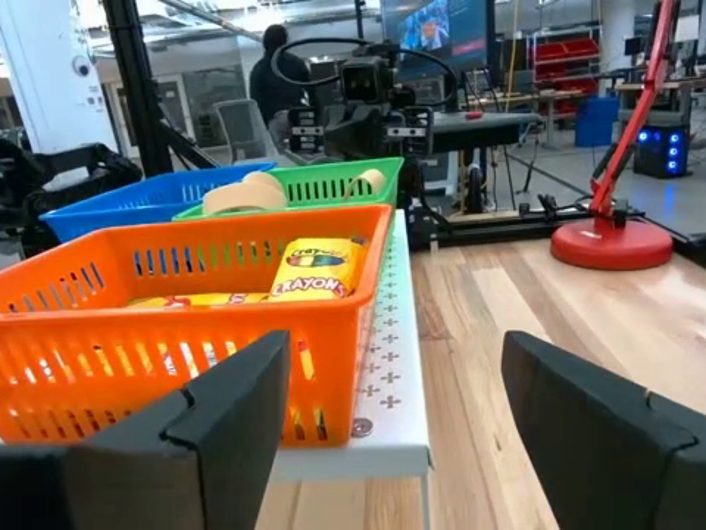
Input: Who is nearer to the camera, the orange bin near column 146, row 368 or the surface at column 25, row 77? Answer in a sentence.
Output: Out of the orange bin near column 146, row 368 and the surface at column 25, row 77, closest to the camera is the orange bin near column 146, row 368.
Input: What distance separates the surface at column 347, row 199 from the camera? Answer in a sentence.
Output: The distance between the camera and the surface at column 347, row 199 comes out to 325 mm.
Input: Work out whether the surface at column 581, row 361 or the supplies near column 319, row 270 is the more distant one. Answer in a sentence.
Output: Between the surface at column 581, row 361 and the supplies near column 319, row 270, the one lying at greater depth is the supplies near column 319, row 270.
